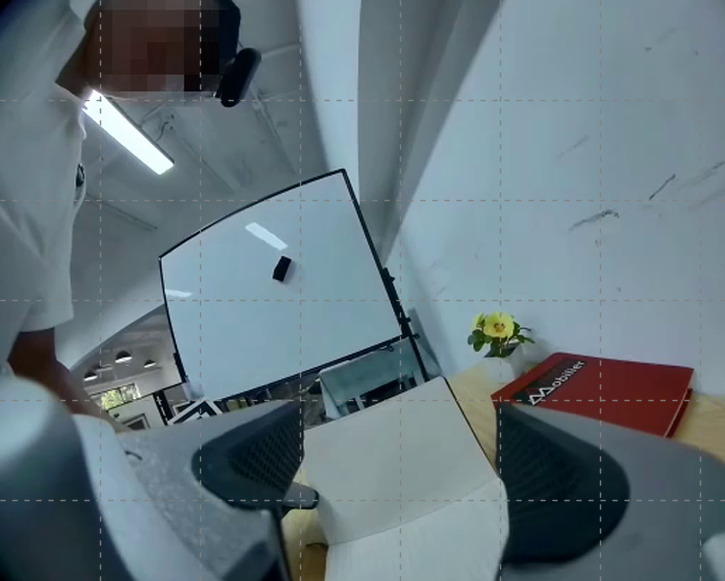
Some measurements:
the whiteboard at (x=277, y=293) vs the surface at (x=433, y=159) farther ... whiteboard at (x=277, y=293)
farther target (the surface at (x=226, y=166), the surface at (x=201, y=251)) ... surface at (x=226, y=166)
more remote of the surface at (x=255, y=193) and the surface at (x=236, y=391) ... surface at (x=255, y=193)
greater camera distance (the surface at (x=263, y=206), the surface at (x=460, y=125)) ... surface at (x=263, y=206)
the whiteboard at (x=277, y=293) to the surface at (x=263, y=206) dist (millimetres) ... 465
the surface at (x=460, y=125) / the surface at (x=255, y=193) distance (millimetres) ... 3199
